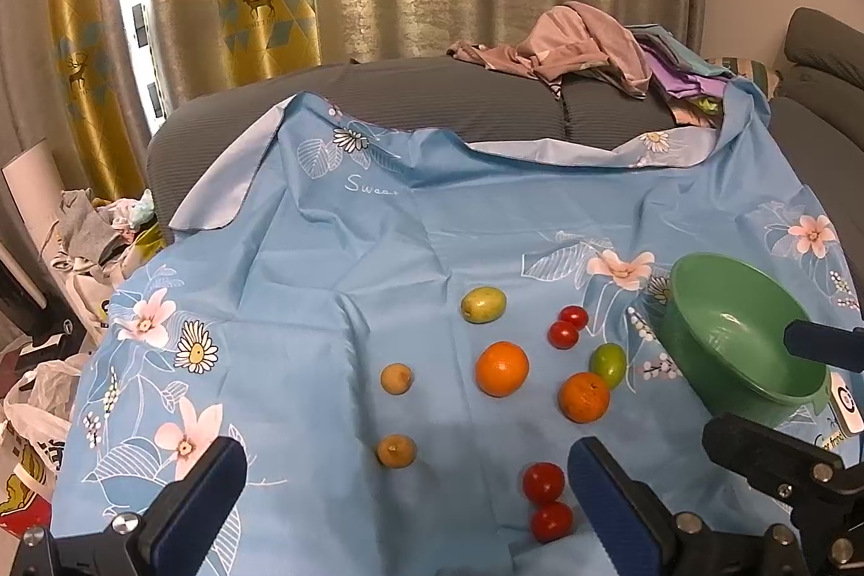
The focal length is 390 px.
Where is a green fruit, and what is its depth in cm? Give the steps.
Pixel: (485, 303)
Edge pixels: (460, 305), (505, 305)
Apparent span = 505 - 460 = 45 px
Actual span: about 4.5 cm
Depth = focal length * actual span / apparent span = 390 * 4.5 / 45 = 39.0 cm
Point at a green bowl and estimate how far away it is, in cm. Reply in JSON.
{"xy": [727, 315], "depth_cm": 34.9}
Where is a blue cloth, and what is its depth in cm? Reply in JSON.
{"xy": [345, 252], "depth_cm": 47.4}
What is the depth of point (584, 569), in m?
0.19
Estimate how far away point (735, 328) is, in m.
0.34
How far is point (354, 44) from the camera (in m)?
0.81
